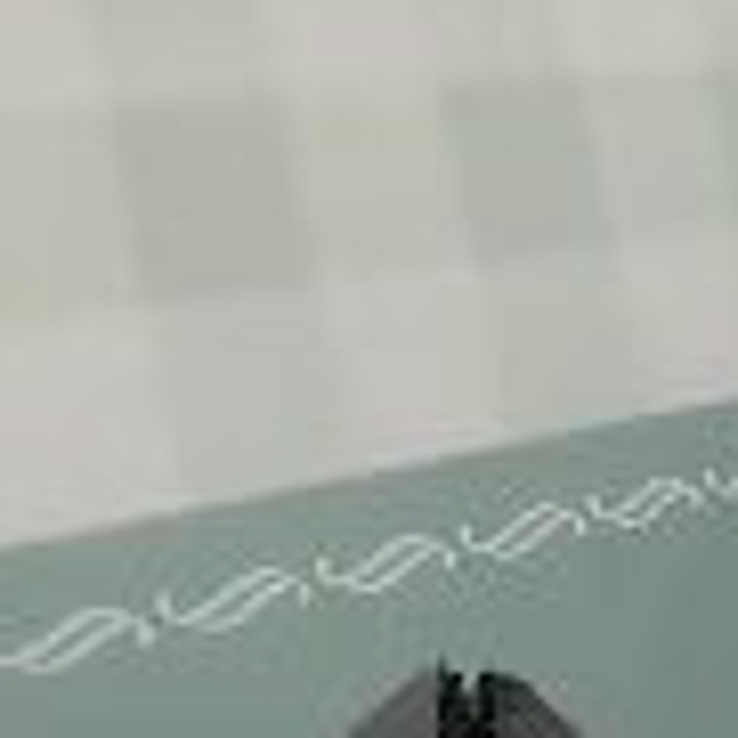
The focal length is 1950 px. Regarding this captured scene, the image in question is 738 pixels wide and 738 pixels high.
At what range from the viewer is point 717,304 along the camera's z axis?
447 millimetres

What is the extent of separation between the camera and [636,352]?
43.2cm

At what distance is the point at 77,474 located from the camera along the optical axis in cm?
36.0

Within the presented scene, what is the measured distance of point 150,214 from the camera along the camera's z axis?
1.236 ft

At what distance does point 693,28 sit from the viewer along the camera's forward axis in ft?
1.494

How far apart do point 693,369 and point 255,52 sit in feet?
0.406

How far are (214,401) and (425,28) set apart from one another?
9.7 cm

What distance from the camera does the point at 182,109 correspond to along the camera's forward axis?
384mm

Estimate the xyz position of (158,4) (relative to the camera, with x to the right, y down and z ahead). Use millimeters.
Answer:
(-41, -71, 385)

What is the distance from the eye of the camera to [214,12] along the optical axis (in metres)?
0.391

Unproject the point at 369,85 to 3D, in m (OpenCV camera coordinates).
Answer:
(0.000, -0.059, 0.407)

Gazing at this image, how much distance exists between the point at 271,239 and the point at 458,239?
1.75 inches

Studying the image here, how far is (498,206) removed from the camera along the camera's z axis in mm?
419

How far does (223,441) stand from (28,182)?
0.060 metres

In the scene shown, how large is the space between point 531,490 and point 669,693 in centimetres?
5.6

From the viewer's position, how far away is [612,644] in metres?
0.415

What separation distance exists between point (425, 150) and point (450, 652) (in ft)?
0.345

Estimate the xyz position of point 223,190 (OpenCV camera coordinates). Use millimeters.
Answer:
(-28, -35, 386)
